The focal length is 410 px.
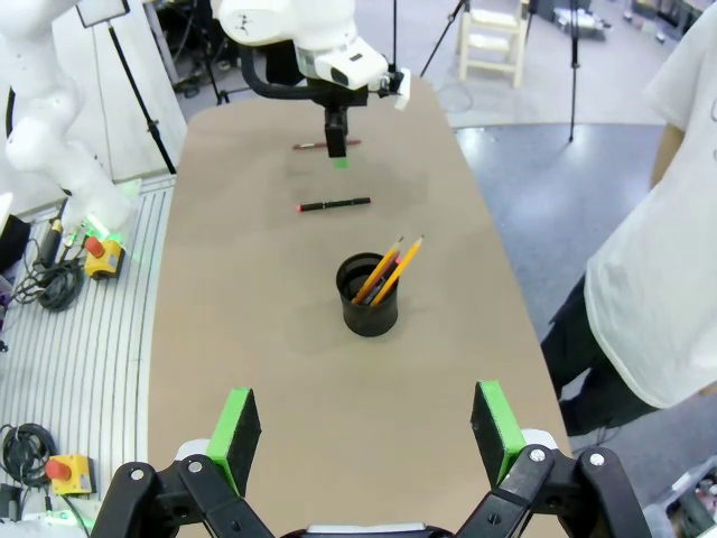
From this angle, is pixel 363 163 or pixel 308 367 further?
pixel 363 163

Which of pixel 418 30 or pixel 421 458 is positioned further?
pixel 418 30

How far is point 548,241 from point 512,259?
234 millimetres

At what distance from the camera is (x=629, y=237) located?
1.859 ft

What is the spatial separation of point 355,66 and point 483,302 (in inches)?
15.38

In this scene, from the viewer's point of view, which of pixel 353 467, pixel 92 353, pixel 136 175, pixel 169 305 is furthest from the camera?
pixel 136 175

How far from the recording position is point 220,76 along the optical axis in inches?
109.41

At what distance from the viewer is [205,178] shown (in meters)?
0.793

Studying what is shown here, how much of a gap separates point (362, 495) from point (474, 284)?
0.359 metres

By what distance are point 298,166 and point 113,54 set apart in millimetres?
1349

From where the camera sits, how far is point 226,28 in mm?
475

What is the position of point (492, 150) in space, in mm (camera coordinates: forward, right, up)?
(2139, 758, 722)

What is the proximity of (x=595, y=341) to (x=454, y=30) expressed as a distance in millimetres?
3135

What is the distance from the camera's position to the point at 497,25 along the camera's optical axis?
7.133 feet

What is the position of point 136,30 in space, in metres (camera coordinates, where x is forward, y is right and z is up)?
(1.449, -1.045, 1.164)

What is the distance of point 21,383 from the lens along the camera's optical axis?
2.315ft

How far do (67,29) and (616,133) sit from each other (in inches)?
123.16

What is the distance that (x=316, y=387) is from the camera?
1.823 feet

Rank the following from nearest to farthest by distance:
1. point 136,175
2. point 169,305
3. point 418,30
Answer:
point 169,305 < point 136,175 < point 418,30

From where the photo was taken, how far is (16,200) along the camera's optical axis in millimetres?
1810

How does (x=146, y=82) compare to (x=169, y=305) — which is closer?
(x=169, y=305)

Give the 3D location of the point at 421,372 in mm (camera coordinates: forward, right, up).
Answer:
(558, 89, -133)

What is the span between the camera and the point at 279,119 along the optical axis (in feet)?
2.891
